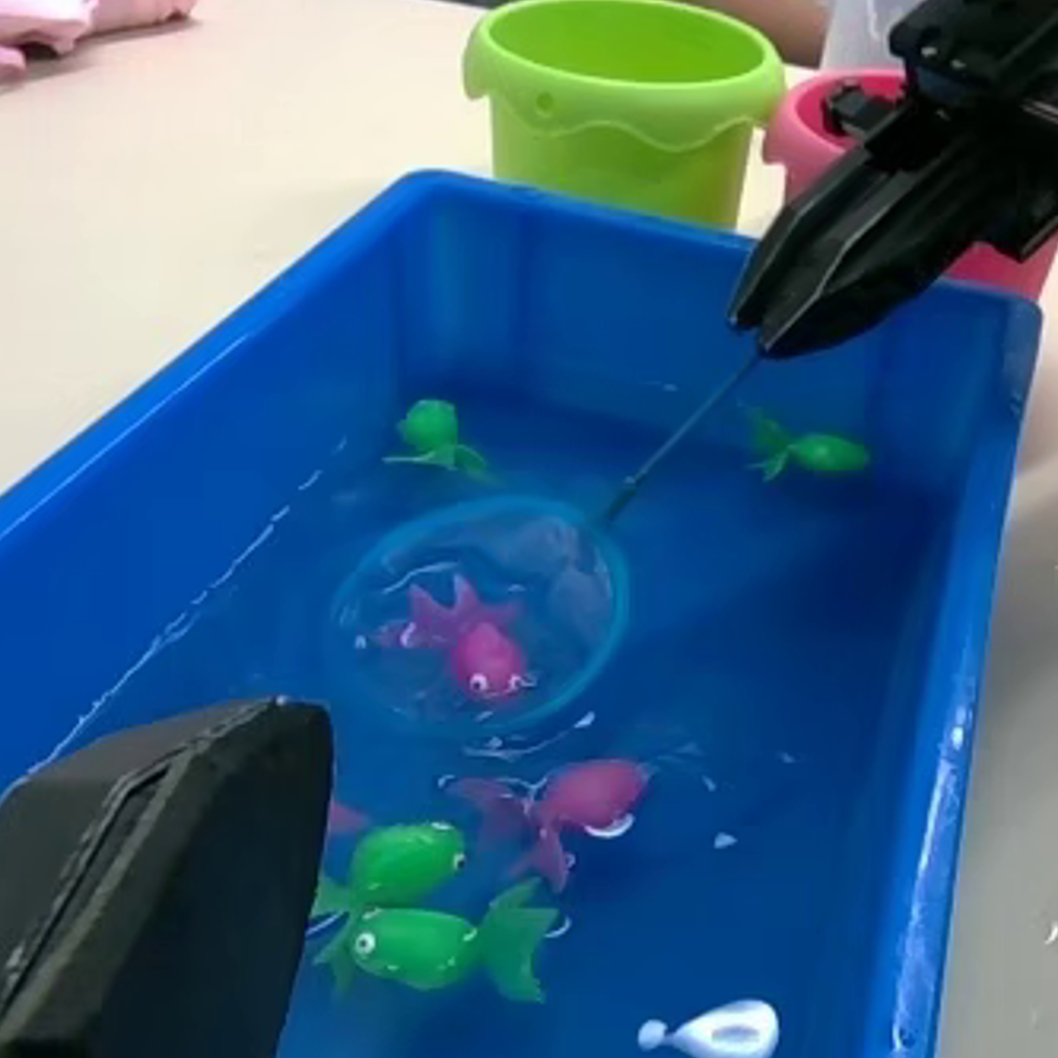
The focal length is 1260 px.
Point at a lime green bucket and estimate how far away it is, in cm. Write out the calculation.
Pixel: (630, 100)
Edges: (466, 64), (751, 127)
Apparent span = √((751 − 466)² + (127 − 64)²) = 292 px
Physical span ≈ 10.6 cm
Distance = focal length × physical span / apparent span = 1260 × 10.6 / 292 = 45.7 cm
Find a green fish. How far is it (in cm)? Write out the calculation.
Pixel: (417, 945)
Edges: (340, 927), (536, 940)
Apparent span = √((536 − 340)² + (940 − 927)²) = 196 px
Physical span ≈ 3.8 cm
Distance = focal length × physical span / apparent span = 1260 × 3.8 / 196 = 24.4 cm
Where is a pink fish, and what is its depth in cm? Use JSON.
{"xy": [589, 799], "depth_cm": 27.2}
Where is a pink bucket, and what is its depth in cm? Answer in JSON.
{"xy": [799, 141], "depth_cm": 42.2}
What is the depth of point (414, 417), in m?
0.370
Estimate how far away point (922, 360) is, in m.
0.346
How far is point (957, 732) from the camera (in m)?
0.223
